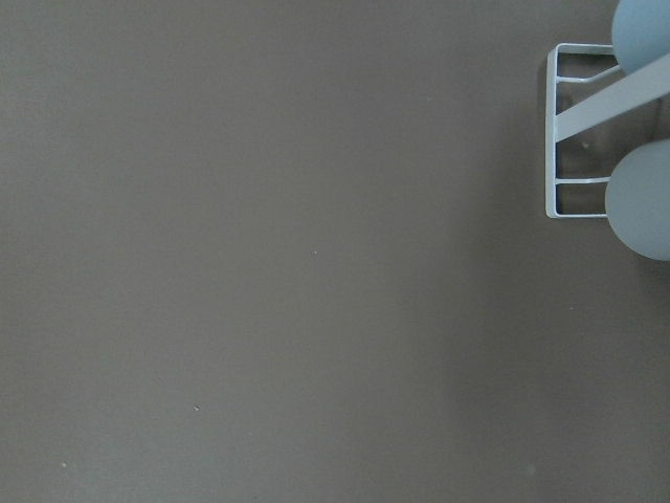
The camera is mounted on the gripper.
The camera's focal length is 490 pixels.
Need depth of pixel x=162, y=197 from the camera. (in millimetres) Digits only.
370
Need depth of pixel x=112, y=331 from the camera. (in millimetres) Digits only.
369
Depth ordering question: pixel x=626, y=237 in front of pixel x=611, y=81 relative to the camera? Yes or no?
yes
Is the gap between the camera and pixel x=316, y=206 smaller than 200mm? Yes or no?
no
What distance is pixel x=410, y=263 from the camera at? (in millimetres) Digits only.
377
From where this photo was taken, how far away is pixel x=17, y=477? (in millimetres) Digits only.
367
